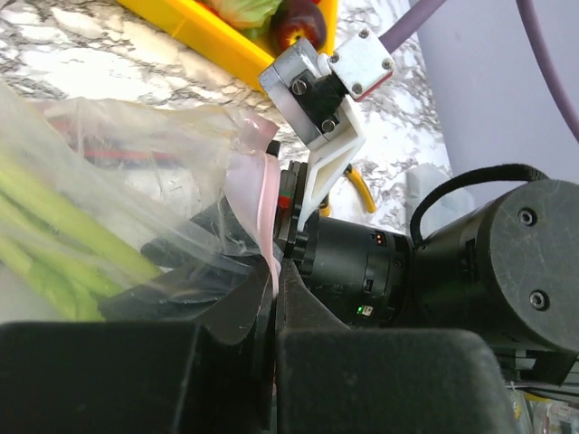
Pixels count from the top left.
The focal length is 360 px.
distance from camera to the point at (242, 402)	6cm
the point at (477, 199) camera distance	80cm
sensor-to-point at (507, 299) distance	11cm
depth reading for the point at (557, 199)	12cm
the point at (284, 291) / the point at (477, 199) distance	82cm
